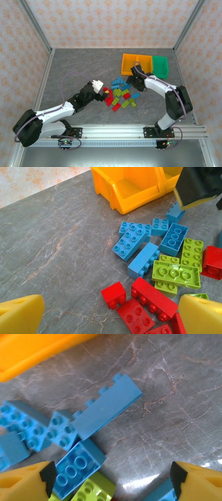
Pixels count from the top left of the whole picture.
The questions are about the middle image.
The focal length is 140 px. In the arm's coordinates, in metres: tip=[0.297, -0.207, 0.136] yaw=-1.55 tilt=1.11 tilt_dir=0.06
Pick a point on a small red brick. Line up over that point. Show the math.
Small red brick: pixel (113, 294)
Where the gripper would land: (119, 329)
Offset right in the image ~ -0.004 m
Offset up in the image ~ 0.040 m
Image right, in the arm's axes = (cos(yaw), sin(yaw)) = (cos(-1.55), sin(-1.55)) = (0.021, -1.000)
Image up, in the arm's axes = (-sin(yaw), cos(yaw)) = (1.000, 0.021)
Move = offset right * image right + offset up * image up = -0.004 * (0.021, -1.000) + 0.040 * (1.000, 0.021) = (0.040, 0.005) m
Goal = tip + move = (0.297, -0.207) + (0.040, 0.005) = (0.337, -0.202) m
Distance to move = sqrt(0.040**2 + 0.005**2) = 0.040 m
Already lined up (within 0.02 m)? 0.040 >= 0.02, so no
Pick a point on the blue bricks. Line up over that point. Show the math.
Blue bricks: pixel (132, 242)
Where the gripper would land: (119, 329)
Offset right in the image ~ 0.031 m
Offset up in the image ~ 0.133 m
Image right, in the arm's axes = (cos(yaw), sin(yaw)) = (cos(-1.55), sin(-1.55)) = (0.021, -1.000)
Image up, in the arm's axes = (-sin(yaw), cos(yaw)) = (1.000, 0.021)
Move = offset right * image right + offset up * image up = 0.031 * (0.021, -1.000) + 0.133 * (1.000, 0.021) = (0.134, -0.028) m
Goal = tip + move = (0.297, -0.207) + (0.134, -0.028) = (0.431, -0.235) m
Distance to move = sqrt(0.134**2 + (-0.028)**2) = 0.137 m
Already lined up (within 0.02 m)? 0.137 >= 0.02, so no
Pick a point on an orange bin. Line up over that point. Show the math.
Orange bin: pixel (128, 186)
Where the gripper would land: (119, 329)
Offset right in the image ~ 0.044 m
Offset up in the image ~ 0.371 m
Image right, in the arm's axes = (cos(yaw), sin(yaw)) = (cos(-1.55), sin(-1.55)) = (0.021, -1.000)
Image up, in the arm's axes = (-sin(yaw), cos(yaw)) = (1.000, 0.021)
Move = offset right * image right + offset up * image up = 0.044 * (0.021, -1.000) + 0.371 * (1.000, 0.021) = (0.372, -0.036) m
Goal = tip + move = (0.297, -0.207) + (0.372, -0.036) = (0.669, -0.243) m
Distance to move = sqrt(0.372**2 + (-0.036)**2) = 0.374 m
Already lined up (within 0.02 m)? 0.374 >= 0.02, so no
